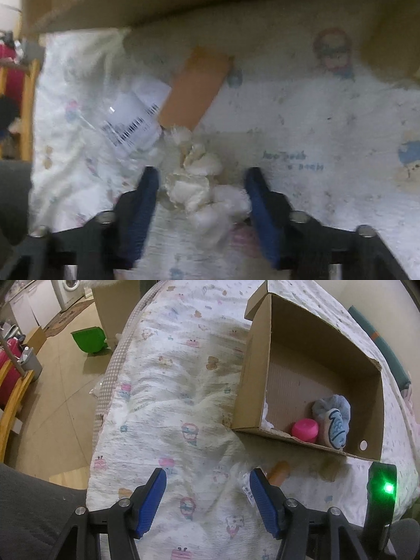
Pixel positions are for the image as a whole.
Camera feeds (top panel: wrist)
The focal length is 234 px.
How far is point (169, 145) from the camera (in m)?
0.145
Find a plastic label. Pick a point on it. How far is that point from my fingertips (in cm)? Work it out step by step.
Where the fingertips would meet: pixel (204, 179), depth ~ 12.9 cm
Plastic label: pixel (136, 121), depth ~ 14.4 cm
Ahead = object depth - fingertip depth = 14.4 - 12.9 = 1.5 cm
Right of the fingertips ~ -4.3 cm
Down from the fingertips ~ -3.2 cm
Distance = sqrt(ahead**2 + right**2 + down**2) = sqrt(1.5**2 + (-4.3)**2 + (-3.2)**2) = 5.6 cm
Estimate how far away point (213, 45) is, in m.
0.134
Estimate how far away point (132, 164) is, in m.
0.156
